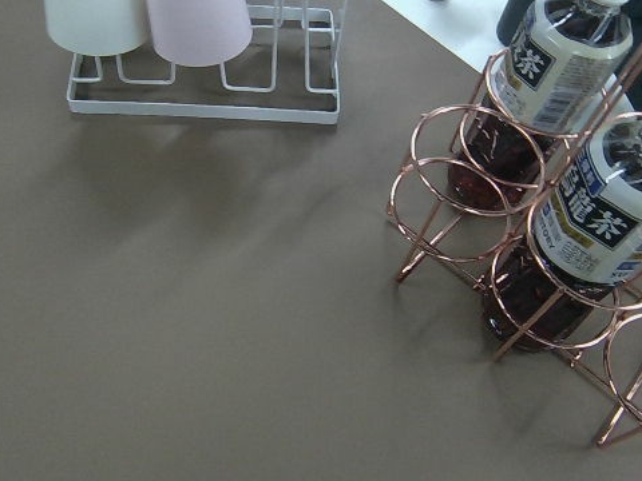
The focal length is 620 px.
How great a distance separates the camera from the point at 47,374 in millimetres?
401

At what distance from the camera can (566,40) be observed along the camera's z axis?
36.1 centimetres

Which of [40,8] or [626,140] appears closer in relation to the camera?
[626,140]

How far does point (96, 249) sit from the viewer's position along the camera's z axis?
45.2 cm

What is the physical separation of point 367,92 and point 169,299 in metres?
0.263

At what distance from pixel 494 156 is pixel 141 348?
282mm

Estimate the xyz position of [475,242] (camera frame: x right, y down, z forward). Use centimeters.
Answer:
(12.2, 0.2, 49.5)

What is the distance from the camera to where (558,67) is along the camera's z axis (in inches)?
14.62

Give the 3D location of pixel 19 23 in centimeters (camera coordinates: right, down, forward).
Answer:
(-27.3, -19.7, 55.7)

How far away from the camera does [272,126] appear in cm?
53.1

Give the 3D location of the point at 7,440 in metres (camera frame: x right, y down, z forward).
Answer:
(-0.194, 0.124, 0.377)

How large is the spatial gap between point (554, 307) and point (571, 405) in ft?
0.301

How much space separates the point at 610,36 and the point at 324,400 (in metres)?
0.281

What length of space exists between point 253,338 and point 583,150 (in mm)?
240

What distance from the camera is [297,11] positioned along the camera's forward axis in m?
0.591

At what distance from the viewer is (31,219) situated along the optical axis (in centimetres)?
45.8

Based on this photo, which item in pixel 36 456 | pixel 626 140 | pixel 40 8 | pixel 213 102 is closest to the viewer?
pixel 626 140

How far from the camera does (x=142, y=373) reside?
40.9 cm

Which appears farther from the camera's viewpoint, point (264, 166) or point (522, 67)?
point (264, 166)

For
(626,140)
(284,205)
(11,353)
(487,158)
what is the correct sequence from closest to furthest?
1. (626,140)
2. (11,353)
3. (487,158)
4. (284,205)

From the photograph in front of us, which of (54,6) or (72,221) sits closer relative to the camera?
(54,6)

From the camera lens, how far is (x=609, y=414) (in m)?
0.434

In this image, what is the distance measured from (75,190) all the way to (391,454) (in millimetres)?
303
